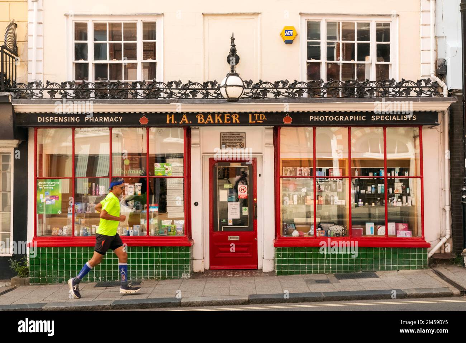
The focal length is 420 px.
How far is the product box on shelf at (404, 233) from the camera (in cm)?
903.1
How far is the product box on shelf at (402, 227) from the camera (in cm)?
907.8
